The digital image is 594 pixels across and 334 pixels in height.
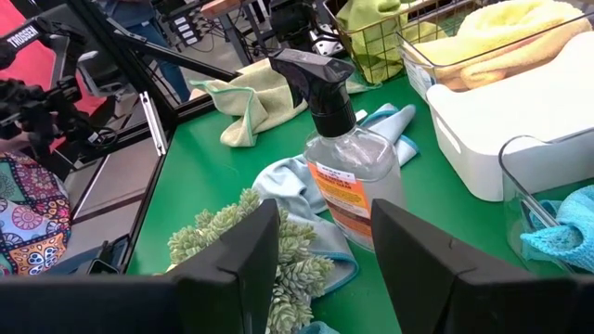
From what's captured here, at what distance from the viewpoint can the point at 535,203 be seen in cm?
21.2

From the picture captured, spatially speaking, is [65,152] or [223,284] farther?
[65,152]

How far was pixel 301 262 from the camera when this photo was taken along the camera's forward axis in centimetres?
23.7

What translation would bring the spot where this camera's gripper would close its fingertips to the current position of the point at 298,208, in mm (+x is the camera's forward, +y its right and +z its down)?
(260, -7, 33)

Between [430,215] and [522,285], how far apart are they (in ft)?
1.063

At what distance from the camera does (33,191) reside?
7.792 ft

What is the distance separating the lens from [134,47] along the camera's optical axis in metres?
0.634

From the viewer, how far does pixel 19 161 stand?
8.046ft

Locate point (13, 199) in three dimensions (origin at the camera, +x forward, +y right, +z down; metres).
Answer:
(2.166, -2.040, 0.246)

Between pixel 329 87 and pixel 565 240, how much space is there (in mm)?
191

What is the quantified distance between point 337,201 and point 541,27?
31.1cm

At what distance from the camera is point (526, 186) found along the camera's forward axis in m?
0.301

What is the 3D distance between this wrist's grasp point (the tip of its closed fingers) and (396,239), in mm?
31

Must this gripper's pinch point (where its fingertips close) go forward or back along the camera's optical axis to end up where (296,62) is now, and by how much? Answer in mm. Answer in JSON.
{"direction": "forward", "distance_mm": 107}

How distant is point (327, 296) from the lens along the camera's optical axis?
0.320 metres

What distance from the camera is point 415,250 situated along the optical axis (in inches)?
2.90

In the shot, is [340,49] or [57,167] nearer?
[340,49]

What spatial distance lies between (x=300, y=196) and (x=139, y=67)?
52.3cm

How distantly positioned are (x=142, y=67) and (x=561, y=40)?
2.372 ft

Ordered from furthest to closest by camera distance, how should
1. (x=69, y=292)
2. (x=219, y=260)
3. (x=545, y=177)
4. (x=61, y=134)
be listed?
(x=61, y=134) → (x=545, y=177) → (x=219, y=260) → (x=69, y=292)

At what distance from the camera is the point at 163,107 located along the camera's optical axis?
0.730 metres

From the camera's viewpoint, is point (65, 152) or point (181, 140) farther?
point (65, 152)

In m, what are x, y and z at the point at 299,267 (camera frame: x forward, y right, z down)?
(0.232, 0.003, 0.078)

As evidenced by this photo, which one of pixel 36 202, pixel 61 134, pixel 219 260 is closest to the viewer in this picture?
pixel 219 260

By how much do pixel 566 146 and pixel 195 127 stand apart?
26.16 inches

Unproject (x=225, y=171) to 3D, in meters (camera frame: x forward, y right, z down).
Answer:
(0.550, -0.128, 0.009)

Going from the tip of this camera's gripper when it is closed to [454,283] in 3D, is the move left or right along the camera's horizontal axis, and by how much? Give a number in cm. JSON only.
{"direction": "right", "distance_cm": 2.1}
